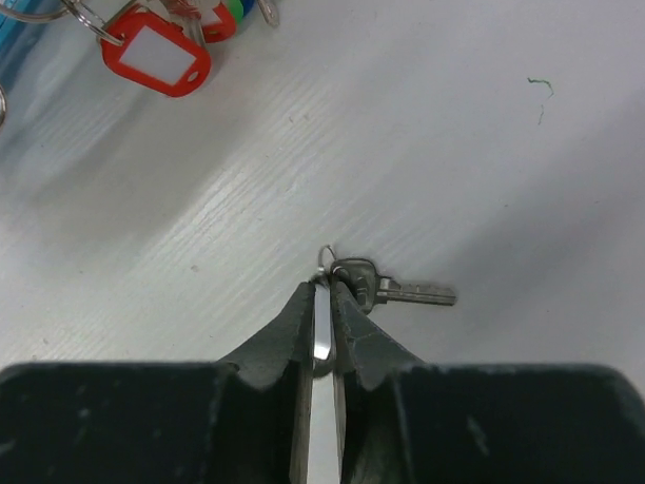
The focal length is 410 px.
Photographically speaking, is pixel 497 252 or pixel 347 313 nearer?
pixel 347 313

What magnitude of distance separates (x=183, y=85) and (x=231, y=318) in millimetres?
99

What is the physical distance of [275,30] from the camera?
0.17m

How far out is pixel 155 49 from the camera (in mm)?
148

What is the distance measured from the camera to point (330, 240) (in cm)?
17.1

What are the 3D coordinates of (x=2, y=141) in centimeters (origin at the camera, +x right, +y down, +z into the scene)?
(-14.6, -4.6, 18.9)

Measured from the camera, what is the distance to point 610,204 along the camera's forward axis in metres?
0.15

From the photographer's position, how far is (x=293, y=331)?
97 mm

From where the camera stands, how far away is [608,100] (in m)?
0.15

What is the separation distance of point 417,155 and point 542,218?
0.177ft

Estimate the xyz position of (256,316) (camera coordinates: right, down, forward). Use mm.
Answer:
(-29, 33, 179)

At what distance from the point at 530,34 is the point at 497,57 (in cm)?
1.4

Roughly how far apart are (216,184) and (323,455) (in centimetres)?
12.8

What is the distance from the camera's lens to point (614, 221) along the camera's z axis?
0.506ft

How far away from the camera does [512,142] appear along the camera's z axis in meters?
0.16

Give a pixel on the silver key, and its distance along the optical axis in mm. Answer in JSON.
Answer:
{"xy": [410, 291], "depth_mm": 168}

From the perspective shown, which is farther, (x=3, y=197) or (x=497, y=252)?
(x=3, y=197)

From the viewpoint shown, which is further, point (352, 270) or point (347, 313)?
point (352, 270)
